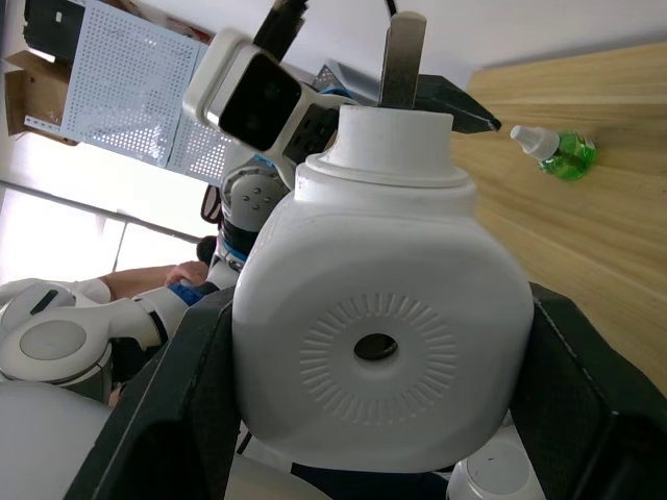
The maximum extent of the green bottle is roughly 3.2 inches.
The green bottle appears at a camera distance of 15.1 inches.
